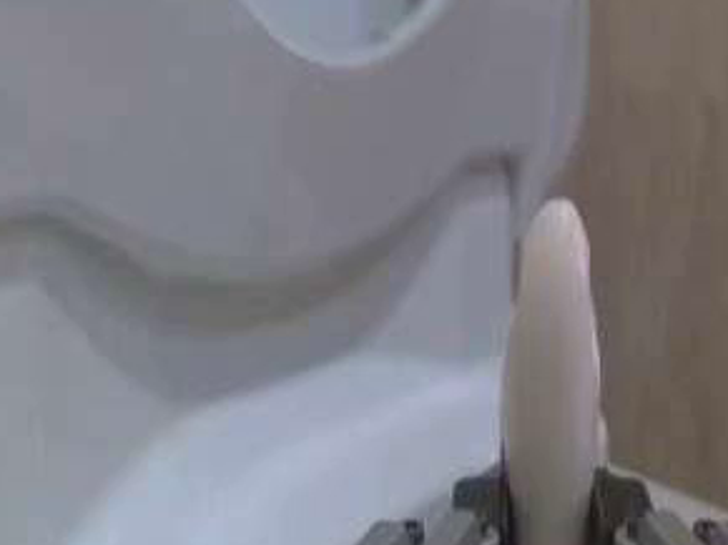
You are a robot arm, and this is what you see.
**Question:** What's the distance from my viewpoint to pixel (443, 111)?
Options: 16.9 inches | 8.2 inches | 4.0 inches | 34.6 inches
**Answer:** 16.9 inches

**Question:** What's the distance from my viewpoint to pixel (648, 41)?
Options: 28.9 inches | 13.5 inches
**Answer:** 28.9 inches

**Question:** What's the distance from my viewpoint to pixel (267, 229)?
Options: 25.9 inches | 14.0 inches
**Answer:** 14.0 inches

**Question:** What's the distance from my viewpoint to pixel (18, 463)?
Options: 11.8 inches | 7.9 inches
**Answer:** 11.8 inches

**Question:** What's the distance from my viewpoint to pixel (325, 94)?
Options: 7.4 inches | 14.2 inches
**Answer:** 14.2 inches

**Question:** What's the distance from my viewpoint to pixel (312, 440)?
Options: 4.4 inches | 8.0 inches | 14.8 inches
**Answer:** 14.8 inches

**Question:** Tell me the distance from the viewpoint to pixel (568, 1).
Options: 18.3 inches | 10.2 inches
**Answer:** 18.3 inches

